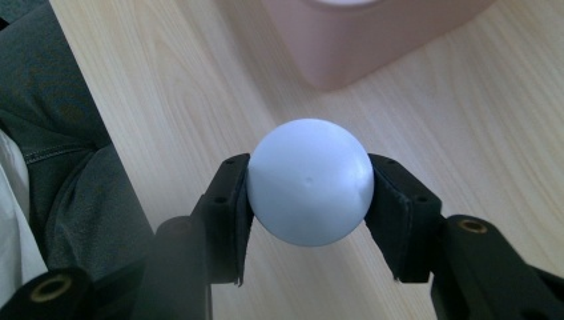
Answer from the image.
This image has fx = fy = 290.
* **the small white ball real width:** 3.9 cm
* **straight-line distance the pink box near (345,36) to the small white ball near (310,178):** 6.8 cm
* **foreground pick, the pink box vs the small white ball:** The small white ball
